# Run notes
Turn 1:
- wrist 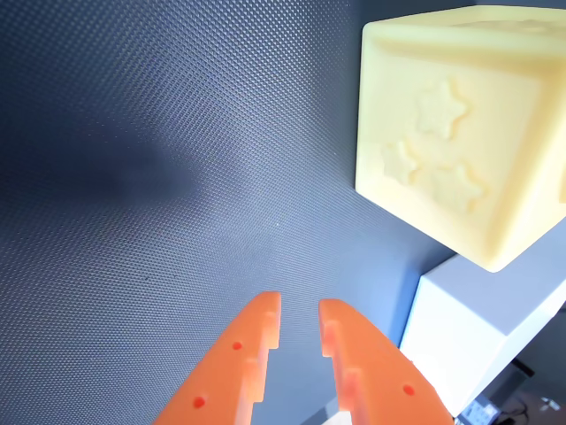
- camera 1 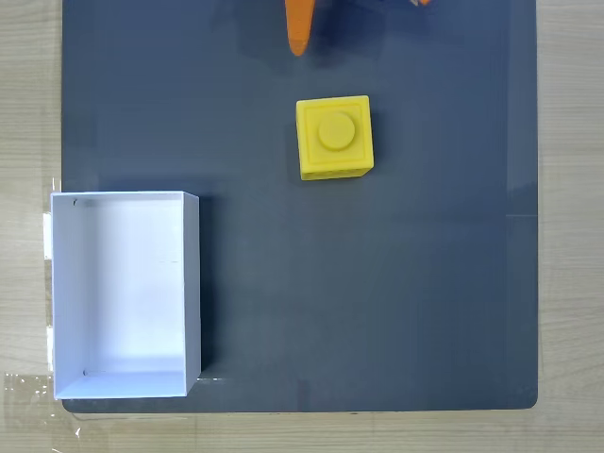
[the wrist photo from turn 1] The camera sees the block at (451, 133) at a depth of 14 cm.
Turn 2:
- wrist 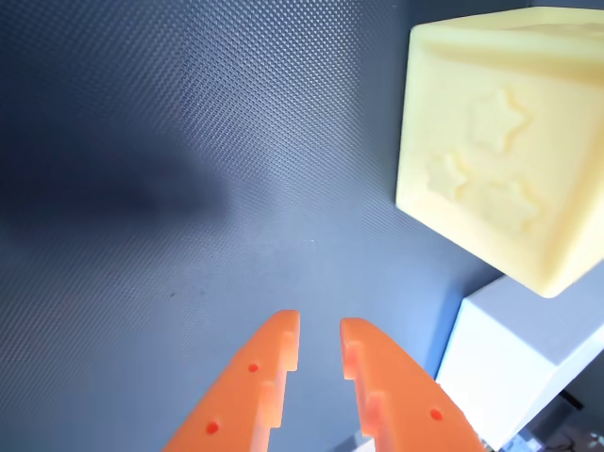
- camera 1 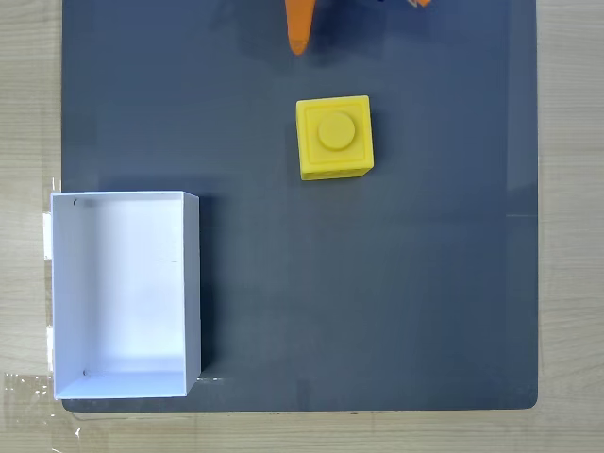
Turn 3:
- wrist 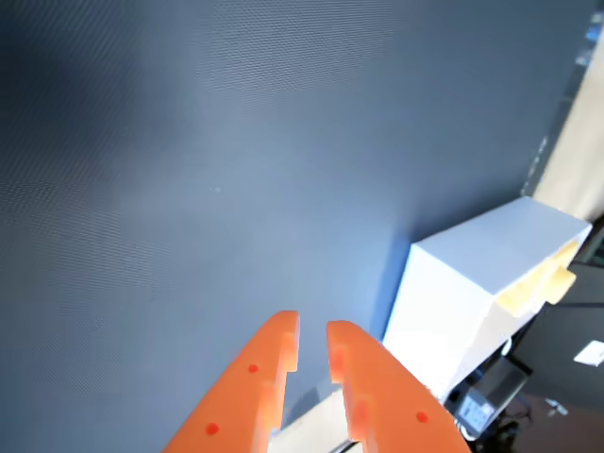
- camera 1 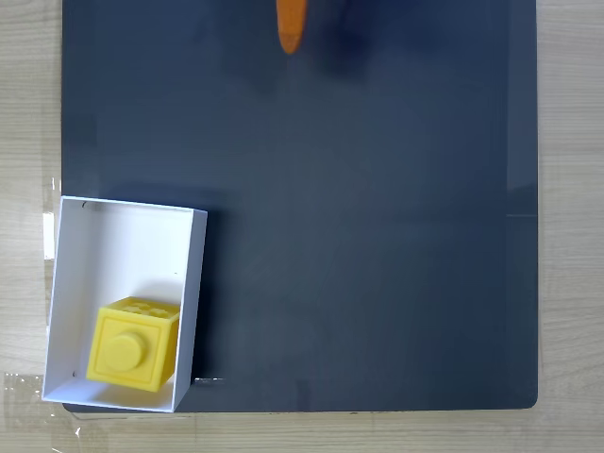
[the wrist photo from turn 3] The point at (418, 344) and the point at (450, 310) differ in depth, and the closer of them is the point at (450, 310).
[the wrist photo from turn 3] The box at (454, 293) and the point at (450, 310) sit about 2 cm from each other.
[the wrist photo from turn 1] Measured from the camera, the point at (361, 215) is 24 cm away.
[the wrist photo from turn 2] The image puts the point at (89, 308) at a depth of 15 cm.
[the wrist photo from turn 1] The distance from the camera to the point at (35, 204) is 12 cm.
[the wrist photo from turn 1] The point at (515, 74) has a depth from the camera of 11 cm.
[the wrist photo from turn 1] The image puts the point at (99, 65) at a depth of 11 cm.
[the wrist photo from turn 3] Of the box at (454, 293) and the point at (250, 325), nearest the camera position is the point at (250, 325).
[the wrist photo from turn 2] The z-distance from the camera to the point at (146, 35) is 11 cm.
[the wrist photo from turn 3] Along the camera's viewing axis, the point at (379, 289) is 33 cm out.
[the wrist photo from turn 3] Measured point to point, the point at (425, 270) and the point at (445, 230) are 6 cm apart.
